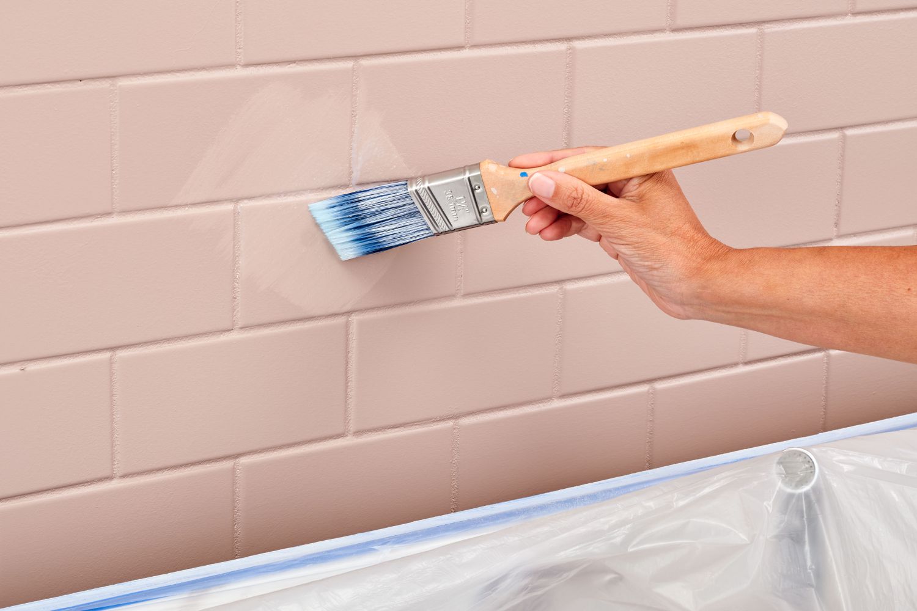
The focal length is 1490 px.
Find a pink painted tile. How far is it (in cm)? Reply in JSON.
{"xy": [232, 135], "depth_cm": 86.8}
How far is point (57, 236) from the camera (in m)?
0.84
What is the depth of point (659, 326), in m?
1.03
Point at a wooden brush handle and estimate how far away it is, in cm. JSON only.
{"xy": [637, 157], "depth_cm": 82.7}
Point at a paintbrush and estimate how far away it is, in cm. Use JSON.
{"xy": [511, 186], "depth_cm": 85.6}
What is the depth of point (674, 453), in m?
1.07
